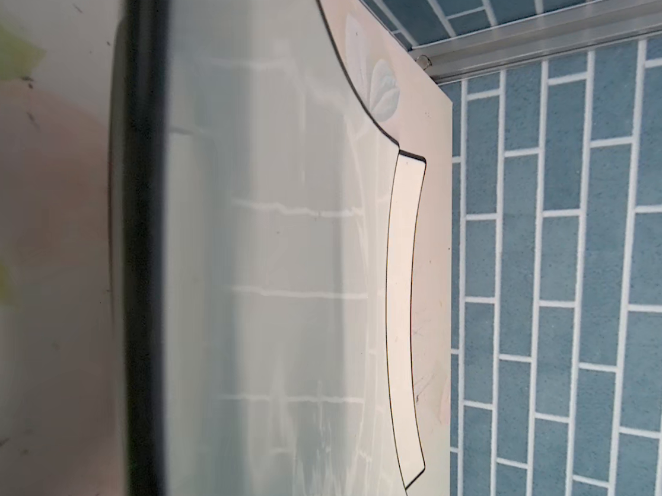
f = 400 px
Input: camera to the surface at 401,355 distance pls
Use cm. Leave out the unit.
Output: 31.3
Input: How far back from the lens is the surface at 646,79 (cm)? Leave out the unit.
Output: 38.2
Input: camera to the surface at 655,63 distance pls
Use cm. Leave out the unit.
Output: 37.9
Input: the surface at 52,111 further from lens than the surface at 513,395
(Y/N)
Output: N
